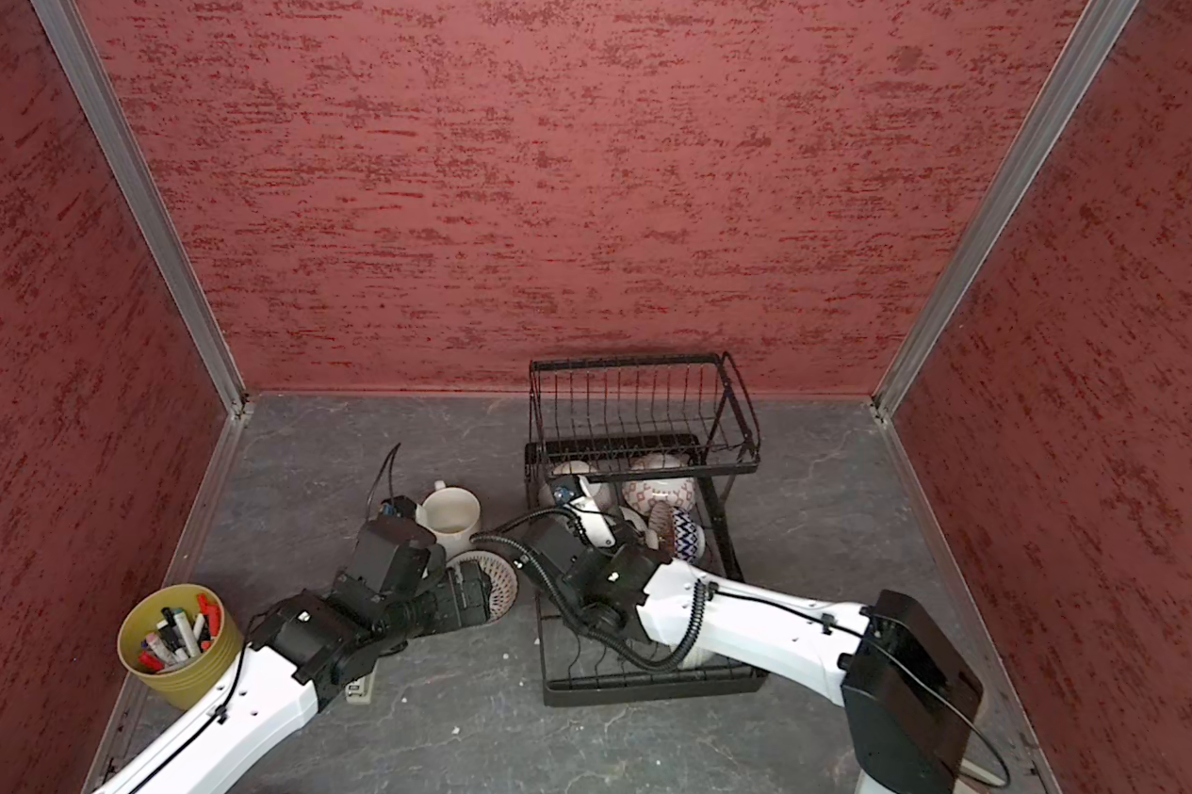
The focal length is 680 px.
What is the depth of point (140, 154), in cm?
93.0
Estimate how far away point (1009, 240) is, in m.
0.970
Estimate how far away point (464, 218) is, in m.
0.996
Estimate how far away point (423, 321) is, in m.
1.143
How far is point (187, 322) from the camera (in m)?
1.113
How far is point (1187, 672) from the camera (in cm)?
69.9
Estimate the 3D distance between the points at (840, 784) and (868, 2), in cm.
92.1
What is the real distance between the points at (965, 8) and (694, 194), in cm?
35.6
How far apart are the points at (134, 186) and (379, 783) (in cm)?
85.7
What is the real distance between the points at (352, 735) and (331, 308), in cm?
66.4
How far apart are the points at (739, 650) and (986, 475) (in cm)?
69.7
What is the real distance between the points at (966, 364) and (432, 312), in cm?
85.3
